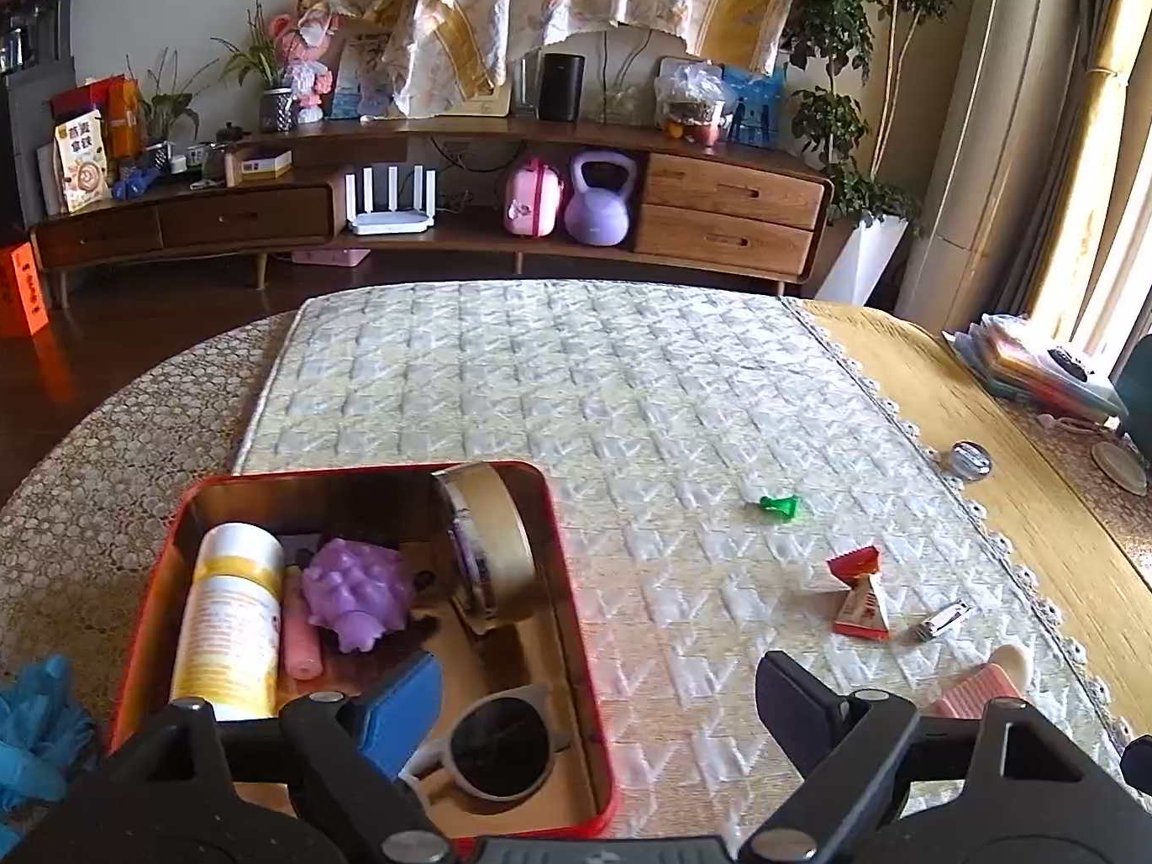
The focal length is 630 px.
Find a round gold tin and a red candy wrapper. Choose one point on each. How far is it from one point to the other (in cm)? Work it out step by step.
Round gold tin: pixel (493, 531), depth ≈ 24.5 cm
Red candy wrapper: pixel (857, 594), depth ≈ 32.8 cm
Offset across the image ≈ 18.9 cm
Depth offset = 32.8 − 24.5 = 8.3 cm
Distance = √(offset across the image² + depth offset²) = √(18.9² + 8.3²) = 20.6 cm
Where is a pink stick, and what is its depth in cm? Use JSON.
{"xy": [300, 630], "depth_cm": 25.9}
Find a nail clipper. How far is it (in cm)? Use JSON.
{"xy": [944, 619], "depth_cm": 33.2}
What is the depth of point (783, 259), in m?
1.632
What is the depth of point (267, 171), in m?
1.388
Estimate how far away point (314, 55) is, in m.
1.338
